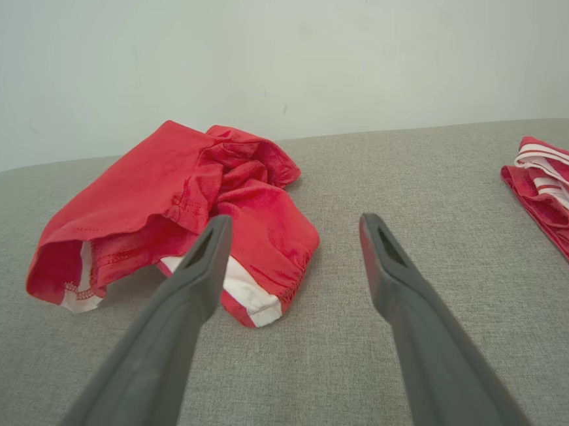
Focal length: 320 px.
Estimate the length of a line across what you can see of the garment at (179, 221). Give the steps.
Actual size ≈ 18.5 cm
Endpoints: (58, 211), (316, 233)
Size in pixels = √((316 - 58)² + (233 - 211)²) = 259 px
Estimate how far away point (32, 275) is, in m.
0.19
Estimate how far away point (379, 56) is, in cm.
53.9
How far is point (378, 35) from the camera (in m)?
0.52
